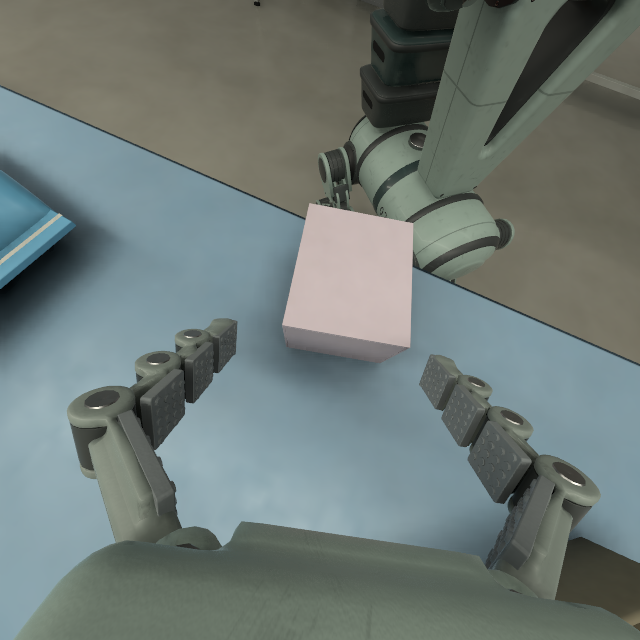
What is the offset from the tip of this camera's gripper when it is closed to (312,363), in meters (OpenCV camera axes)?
(-0.014, 0.020, 0.074)

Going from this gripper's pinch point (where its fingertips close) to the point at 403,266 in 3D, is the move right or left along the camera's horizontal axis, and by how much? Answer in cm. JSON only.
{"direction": "right", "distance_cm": 5.8}

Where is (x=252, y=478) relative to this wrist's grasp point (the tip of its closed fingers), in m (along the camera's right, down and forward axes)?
(-0.060, 0.103, 0.039)

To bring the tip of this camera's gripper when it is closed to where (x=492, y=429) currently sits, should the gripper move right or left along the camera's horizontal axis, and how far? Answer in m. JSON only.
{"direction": "right", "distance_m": 0.059}

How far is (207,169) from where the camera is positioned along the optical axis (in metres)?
1.26

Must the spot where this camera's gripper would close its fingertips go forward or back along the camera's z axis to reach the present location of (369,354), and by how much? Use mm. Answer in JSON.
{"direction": "forward", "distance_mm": 54}

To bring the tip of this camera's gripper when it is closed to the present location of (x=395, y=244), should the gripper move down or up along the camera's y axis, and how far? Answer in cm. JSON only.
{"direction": "up", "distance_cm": 8.2}

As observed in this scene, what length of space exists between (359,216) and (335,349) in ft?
0.37

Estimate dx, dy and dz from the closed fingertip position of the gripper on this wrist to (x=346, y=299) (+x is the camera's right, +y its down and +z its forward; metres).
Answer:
(0.012, -0.035, 0.027)

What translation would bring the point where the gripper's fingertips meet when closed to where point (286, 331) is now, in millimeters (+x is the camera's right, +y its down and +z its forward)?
(-32, -12, 28)

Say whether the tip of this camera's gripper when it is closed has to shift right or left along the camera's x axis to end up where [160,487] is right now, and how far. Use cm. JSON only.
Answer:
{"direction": "left", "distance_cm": 4.2}

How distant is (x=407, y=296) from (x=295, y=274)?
0.279 feet

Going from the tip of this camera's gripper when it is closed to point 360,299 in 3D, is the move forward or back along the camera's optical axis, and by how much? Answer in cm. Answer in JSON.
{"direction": "forward", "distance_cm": 2.8}

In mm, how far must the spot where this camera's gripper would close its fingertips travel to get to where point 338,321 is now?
29

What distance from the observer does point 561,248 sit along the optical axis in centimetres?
129.9

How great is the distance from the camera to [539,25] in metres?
0.31

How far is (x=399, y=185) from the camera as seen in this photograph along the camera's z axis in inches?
24.85

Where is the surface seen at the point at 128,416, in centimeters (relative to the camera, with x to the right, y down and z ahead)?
(-5.4, 2.7, 6.8)

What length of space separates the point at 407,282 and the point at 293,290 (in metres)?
0.09

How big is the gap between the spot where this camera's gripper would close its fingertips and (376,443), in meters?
0.11
